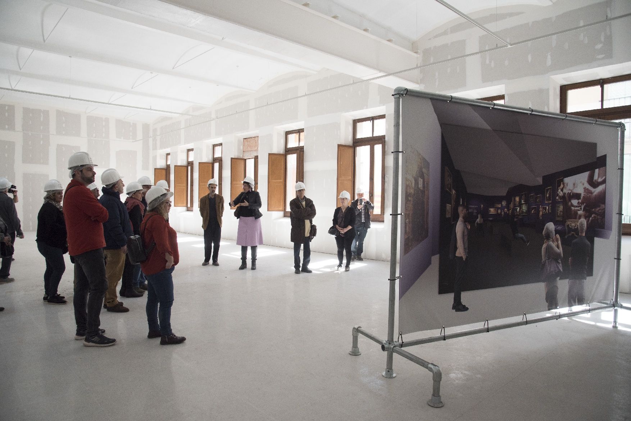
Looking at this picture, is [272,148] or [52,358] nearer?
[52,358]

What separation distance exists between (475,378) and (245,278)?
398 centimetres

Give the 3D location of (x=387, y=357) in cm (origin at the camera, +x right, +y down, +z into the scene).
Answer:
(49, 100, 271)

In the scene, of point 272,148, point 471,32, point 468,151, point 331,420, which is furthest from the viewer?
point 272,148

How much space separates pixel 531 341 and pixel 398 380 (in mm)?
1528

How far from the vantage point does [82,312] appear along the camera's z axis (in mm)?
3338

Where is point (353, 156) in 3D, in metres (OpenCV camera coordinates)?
(0.83, -1.18, 8.73)

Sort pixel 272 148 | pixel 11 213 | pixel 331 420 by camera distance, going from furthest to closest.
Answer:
pixel 272 148, pixel 11 213, pixel 331 420

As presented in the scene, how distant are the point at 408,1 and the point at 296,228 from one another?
408cm

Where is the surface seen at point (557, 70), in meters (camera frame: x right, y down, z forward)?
(3.50, -2.02, 5.74)

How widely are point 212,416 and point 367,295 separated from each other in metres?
3.12

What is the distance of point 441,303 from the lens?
8.82ft

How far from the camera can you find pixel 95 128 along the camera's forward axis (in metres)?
14.7

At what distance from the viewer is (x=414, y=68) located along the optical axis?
6.73 m

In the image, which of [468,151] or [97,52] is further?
[97,52]

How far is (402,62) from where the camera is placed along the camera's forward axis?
24.1ft

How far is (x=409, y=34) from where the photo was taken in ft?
24.0

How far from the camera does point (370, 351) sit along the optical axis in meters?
3.19

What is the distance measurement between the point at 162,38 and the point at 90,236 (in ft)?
20.2

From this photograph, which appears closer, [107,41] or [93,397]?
[93,397]

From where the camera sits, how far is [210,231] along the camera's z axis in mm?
6945

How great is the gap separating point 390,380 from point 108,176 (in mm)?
3144

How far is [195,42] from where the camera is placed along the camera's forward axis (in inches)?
323
